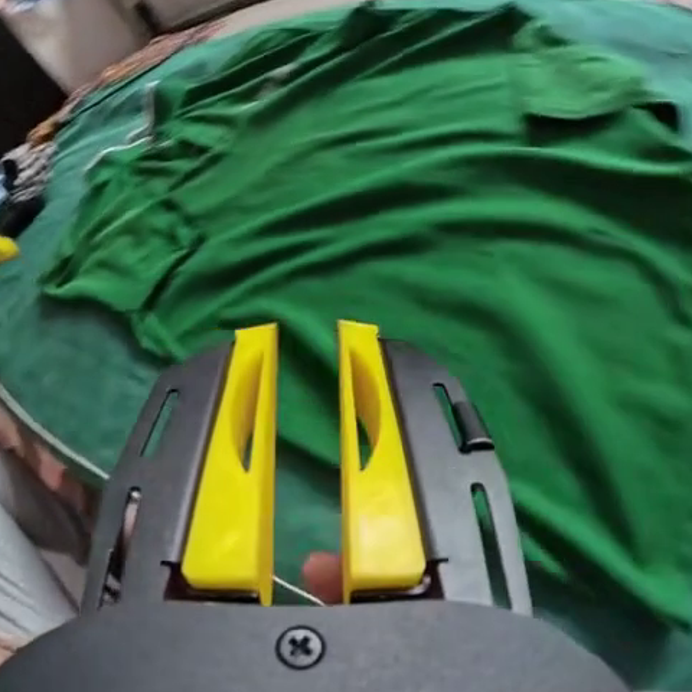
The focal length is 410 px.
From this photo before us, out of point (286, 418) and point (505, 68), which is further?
point (505, 68)

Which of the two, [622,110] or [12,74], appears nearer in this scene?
[622,110]

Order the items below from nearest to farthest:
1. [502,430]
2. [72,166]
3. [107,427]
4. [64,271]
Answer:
[502,430] → [107,427] → [64,271] → [72,166]

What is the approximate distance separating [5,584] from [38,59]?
1632 mm

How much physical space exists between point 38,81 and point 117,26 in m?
0.596

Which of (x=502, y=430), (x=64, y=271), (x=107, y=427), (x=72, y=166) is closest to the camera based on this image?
(x=502, y=430)

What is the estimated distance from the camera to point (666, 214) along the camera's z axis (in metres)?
0.259

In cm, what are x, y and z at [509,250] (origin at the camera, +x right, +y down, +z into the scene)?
(13.3, -7.6, 31.0)

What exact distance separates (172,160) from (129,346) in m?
0.307

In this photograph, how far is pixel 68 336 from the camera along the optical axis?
17.68 inches

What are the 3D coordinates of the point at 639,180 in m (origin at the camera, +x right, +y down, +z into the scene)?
(0.247, -0.134, 0.274)

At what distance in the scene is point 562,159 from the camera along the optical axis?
1.033 feet

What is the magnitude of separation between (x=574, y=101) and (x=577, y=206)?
0.146 metres

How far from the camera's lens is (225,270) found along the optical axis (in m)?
0.407

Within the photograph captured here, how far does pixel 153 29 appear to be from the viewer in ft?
3.769

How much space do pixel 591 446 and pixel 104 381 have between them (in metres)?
0.449

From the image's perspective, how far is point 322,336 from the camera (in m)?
0.328

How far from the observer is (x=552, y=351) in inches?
10.44

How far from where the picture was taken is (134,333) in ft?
1.322

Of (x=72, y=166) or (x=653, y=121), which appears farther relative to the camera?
(x=72, y=166)

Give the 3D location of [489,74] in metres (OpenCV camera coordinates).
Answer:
(0.181, -0.328, 0.416)

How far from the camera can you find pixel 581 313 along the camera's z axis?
10.54 inches

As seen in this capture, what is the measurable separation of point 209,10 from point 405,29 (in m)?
1.376
